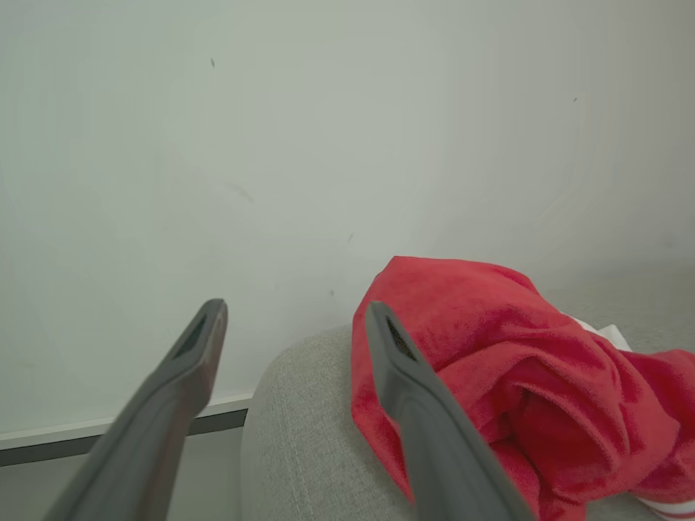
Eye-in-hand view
Work out how far pixel (109, 289) is from the camera's viewpoint. A rough figure will do.
Answer: 467 mm
What's the camera's distance to pixel (462, 375)? A rough figure will do.
Answer: 161 mm
What's the depth to pixel (644, 318)? A rough figure will do.
Answer: 325 mm
What's the extra depth of pixel (521, 65) beyond pixel (352, 490)? A rough figure will do.
Answer: 356 mm
For pixel (309, 322) and pixel (151, 271), whose distance to the camera is larger?
Answer: pixel (309, 322)
Distance from pixel (151, 271) to pixel (352, 490)? A rough figure will do.
Answer: 422 mm
